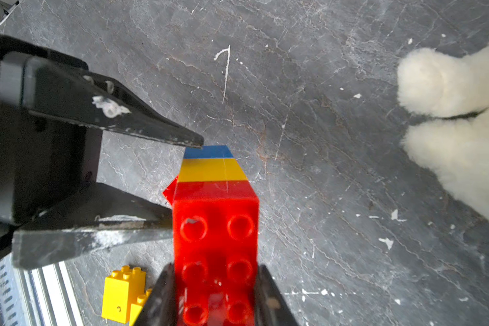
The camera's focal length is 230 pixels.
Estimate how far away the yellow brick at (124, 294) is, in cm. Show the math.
Real span: about 3.7 cm
Opposite edges: (104, 291), (137, 296)
Span in the image = sqrt((137 - 104)^2 + (296 - 291)^2) = 33 px
Depth = focal length * real span / span in the image = 230 * 3.7 / 33 = 25.8 cm
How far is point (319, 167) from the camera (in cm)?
23.2
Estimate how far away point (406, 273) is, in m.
0.200
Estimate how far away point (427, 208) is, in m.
0.201
